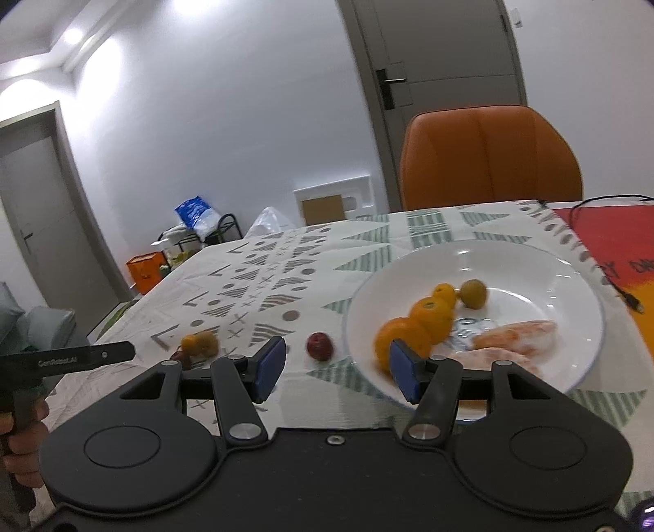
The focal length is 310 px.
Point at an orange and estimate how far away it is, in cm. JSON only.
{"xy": [432, 313], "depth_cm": 22.0}
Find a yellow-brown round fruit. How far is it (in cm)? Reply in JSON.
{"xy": [473, 292], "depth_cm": 24.6}
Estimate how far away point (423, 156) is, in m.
0.65
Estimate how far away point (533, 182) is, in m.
0.63
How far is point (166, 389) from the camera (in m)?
0.07
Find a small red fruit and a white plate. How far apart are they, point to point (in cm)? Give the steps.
Small red fruit: at (319, 344), depth ≈ 25.5 cm
White plate: at (530, 283), depth ≈ 24.2 cm
Gap in the image plane ≈ 20.1 cm
Depth gap = 25.5 − 24.2 = 1.3 cm
Total distance = √(gap in the image plane² + depth gap²) = √(20.1² + 1.3²) = 20.1 cm
